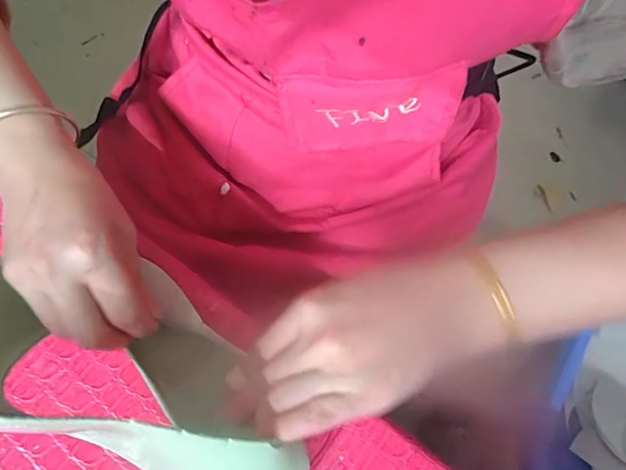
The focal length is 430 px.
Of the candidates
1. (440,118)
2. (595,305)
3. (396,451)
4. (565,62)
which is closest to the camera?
(595,305)

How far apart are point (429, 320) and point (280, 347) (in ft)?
0.241

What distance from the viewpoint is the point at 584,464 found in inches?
23.02

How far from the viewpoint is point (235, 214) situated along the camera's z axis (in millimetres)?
392

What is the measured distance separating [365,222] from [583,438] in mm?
433

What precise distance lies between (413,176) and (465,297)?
17.2 centimetres

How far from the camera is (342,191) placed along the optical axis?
15.13 inches

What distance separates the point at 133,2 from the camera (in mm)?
1263

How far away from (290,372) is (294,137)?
0.520 feet

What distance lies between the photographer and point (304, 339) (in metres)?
0.207

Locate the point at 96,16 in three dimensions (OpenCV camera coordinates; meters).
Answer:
(-0.611, -0.605, 1.199)

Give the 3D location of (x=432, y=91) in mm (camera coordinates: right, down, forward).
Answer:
(63, -78, 270)

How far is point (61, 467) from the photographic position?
0.709ft

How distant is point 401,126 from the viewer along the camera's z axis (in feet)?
0.950

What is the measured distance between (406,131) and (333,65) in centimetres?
6.9

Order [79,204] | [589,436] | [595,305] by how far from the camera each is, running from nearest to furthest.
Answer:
[79,204]
[595,305]
[589,436]

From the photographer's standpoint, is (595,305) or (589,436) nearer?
(595,305)

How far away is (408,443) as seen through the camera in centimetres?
25.1

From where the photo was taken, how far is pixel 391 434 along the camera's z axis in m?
0.252

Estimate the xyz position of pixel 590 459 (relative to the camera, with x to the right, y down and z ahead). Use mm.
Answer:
(336, 281, 577)

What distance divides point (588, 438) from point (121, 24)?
1.421 meters

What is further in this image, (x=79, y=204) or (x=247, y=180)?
(x=247, y=180)

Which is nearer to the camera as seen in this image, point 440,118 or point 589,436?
point 440,118
